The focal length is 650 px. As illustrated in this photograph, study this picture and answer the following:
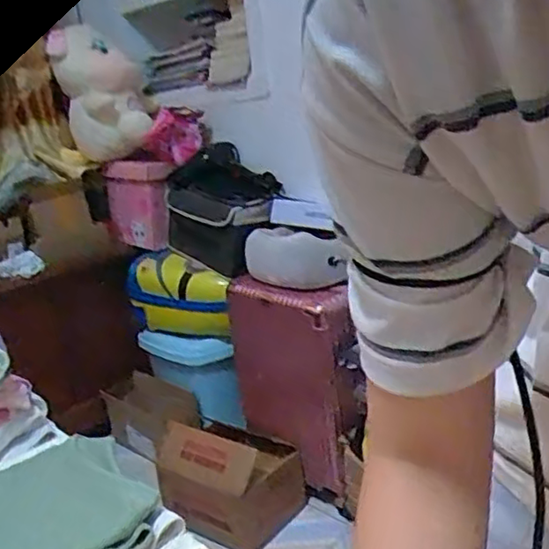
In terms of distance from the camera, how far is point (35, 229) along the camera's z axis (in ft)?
5.701

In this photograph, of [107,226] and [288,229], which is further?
[107,226]

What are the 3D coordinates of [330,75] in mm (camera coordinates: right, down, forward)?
(151, -532, 1736)

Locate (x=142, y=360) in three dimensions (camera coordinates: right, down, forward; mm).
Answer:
(-431, 282, 2120)

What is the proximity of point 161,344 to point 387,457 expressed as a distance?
1.472 meters

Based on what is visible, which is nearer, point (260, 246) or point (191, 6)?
point (260, 246)

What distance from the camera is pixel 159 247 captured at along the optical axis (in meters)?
1.901

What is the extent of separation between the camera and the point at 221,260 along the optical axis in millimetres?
1607

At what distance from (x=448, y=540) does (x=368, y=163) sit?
4.835 feet

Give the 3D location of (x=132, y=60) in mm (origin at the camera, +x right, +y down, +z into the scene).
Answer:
(-418, -632, 1920)

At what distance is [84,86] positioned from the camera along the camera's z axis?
69.64 inches

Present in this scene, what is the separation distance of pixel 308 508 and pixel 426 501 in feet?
4.247

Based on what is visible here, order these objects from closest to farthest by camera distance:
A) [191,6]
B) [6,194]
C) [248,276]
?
[248,276] → [6,194] → [191,6]

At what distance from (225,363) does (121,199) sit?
60.8 centimetres

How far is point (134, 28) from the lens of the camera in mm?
1965

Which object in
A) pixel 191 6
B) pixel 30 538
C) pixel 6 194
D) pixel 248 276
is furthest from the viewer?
pixel 191 6

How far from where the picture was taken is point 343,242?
5.585 feet

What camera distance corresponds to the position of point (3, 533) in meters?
0.870

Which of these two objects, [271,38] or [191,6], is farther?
[191,6]

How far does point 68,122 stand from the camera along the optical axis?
6.336 feet

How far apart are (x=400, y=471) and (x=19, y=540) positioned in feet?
2.424

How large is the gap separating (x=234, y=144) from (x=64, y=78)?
51.3 centimetres

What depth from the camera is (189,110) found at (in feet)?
6.179
